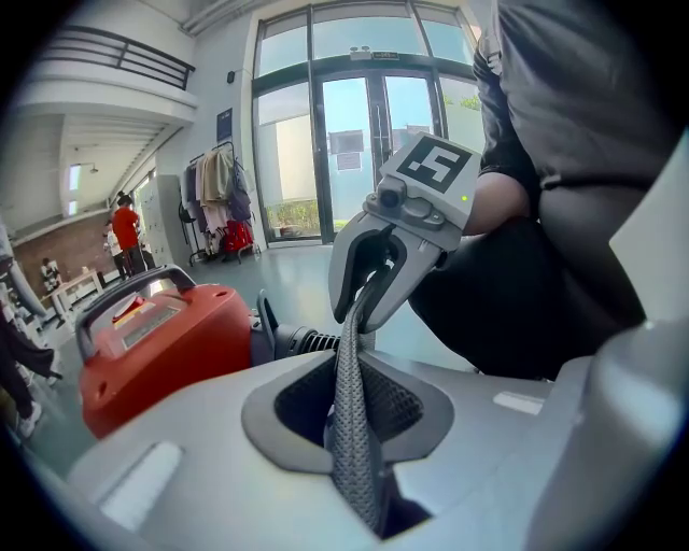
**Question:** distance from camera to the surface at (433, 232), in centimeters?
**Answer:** Somewhere near 13 centimeters.

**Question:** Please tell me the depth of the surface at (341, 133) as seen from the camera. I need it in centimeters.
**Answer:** The camera is 139 centimeters from the surface at (341, 133).

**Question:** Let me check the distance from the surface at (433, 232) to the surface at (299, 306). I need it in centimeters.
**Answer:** It's about 79 centimeters.

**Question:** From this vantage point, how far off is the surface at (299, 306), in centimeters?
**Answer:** 82 centimeters or so.

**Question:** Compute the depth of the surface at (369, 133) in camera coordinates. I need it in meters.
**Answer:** Around 1.36 meters.

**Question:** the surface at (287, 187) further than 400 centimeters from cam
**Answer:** no

